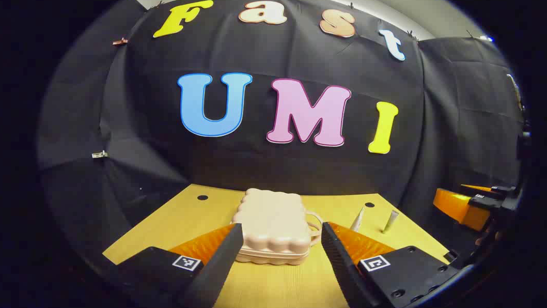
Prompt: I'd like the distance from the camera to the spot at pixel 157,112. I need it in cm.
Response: 66.0 cm.

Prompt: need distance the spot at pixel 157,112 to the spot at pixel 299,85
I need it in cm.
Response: Best guess: 70.4 cm.

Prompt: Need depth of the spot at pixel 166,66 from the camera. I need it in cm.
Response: It's roughly 58.8 cm from the lens.

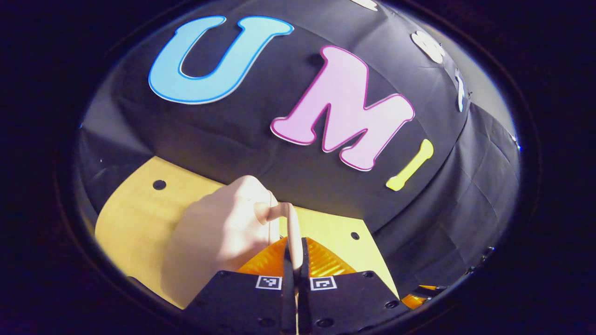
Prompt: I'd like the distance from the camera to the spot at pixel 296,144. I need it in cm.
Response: 38.1 cm.

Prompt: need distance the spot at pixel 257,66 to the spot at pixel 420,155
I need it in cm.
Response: Best guess: 63.7 cm.

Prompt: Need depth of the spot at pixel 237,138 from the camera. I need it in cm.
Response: It's roughly 35.5 cm from the lens.

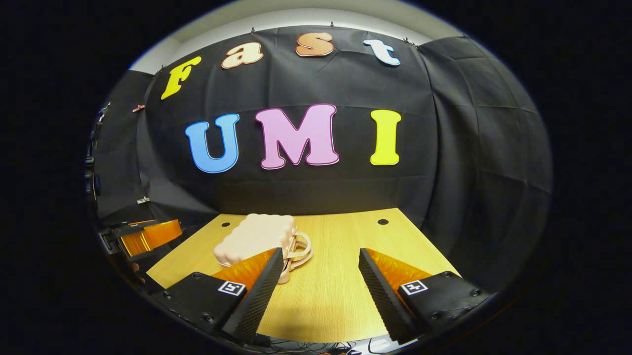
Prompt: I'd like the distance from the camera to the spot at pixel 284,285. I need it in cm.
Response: 38.2 cm.

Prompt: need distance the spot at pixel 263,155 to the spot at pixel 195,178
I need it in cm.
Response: Best guess: 43.4 cm.

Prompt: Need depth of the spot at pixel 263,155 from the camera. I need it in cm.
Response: It's roughly 67.5 cm from the lens.

